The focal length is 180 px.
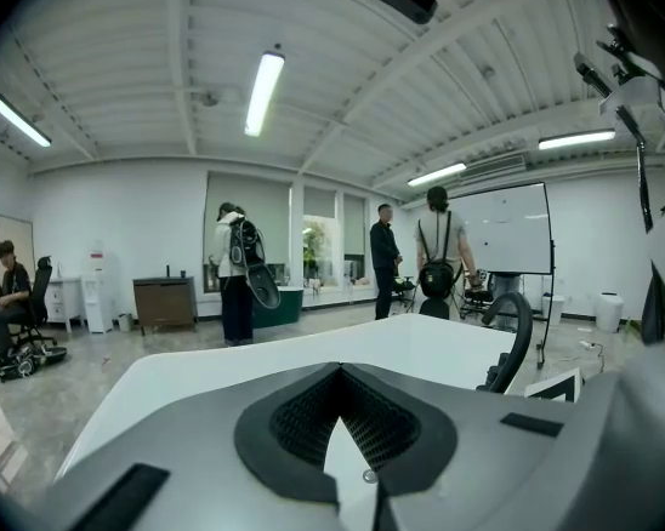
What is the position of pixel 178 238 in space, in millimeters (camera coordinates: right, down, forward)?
(-2540, -476, 2523)

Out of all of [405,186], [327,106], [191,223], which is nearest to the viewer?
[327,106]

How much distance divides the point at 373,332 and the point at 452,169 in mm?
3252

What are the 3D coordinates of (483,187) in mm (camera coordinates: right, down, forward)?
(3003, -1610, 2881)

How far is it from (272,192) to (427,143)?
293.4cm

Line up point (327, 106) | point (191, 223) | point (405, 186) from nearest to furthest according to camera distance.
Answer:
point (327, 106), point (191, 223), point (405, 186)

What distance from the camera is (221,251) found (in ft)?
5.335

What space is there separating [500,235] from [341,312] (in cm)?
284.9

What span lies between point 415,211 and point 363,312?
3264 mm

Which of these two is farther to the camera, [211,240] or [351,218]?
[351,218]

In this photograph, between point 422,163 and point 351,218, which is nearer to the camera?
point 422,163

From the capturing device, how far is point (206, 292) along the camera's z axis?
108.91 inches

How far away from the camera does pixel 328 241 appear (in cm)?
396.1

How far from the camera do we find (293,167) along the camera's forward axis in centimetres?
320.0

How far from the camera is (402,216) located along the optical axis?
4940mm

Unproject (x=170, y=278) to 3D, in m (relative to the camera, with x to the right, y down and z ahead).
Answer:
(-2.194, 0.149, 2.015)

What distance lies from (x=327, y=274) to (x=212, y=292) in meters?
2.272

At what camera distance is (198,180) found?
2637 mm

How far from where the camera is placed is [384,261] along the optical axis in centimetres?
236.4

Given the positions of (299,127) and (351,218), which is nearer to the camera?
(299,127)

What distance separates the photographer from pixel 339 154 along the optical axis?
10.144ft

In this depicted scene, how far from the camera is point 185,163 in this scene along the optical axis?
247.6cm

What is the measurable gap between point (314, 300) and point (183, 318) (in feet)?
7.602
